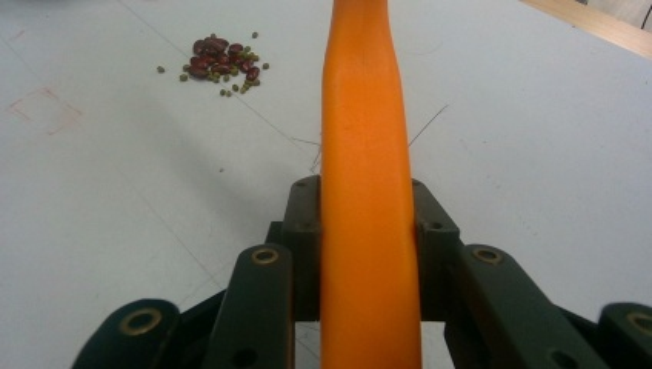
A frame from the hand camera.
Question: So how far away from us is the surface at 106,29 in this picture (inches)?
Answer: 10.7 inches

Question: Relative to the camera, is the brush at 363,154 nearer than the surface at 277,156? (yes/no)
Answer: Yes

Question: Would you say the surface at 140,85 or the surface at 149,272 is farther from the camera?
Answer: The surface at 140,85

